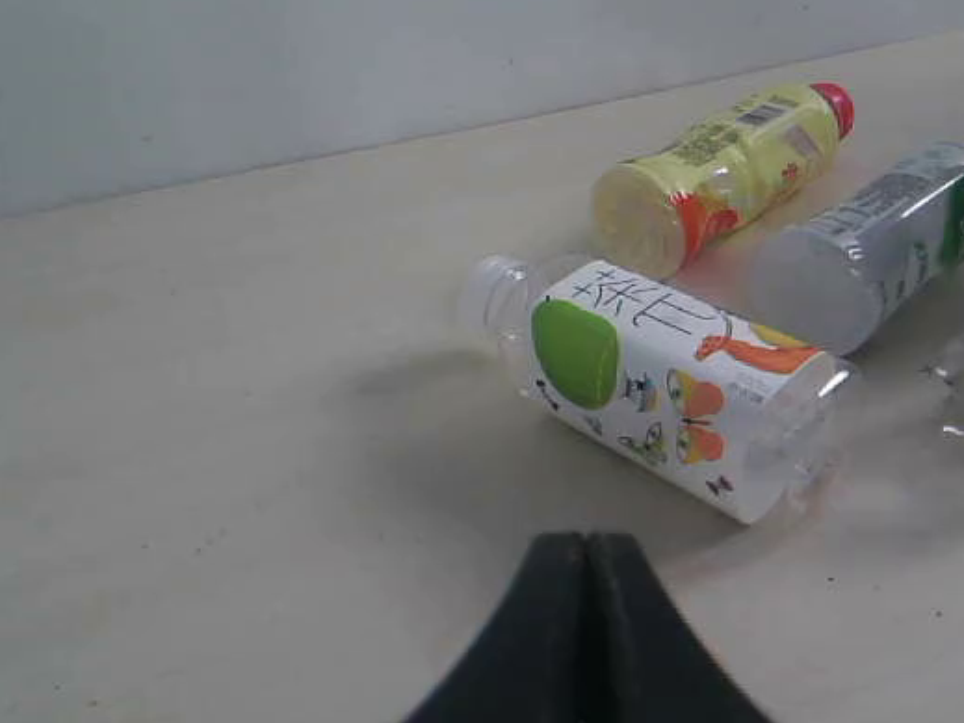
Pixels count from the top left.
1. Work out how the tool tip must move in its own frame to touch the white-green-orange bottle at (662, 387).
Right 1.1 inches, then down 2.2 inches, then forward 8.2 inches.
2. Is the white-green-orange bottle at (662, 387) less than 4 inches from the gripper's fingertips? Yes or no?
No.
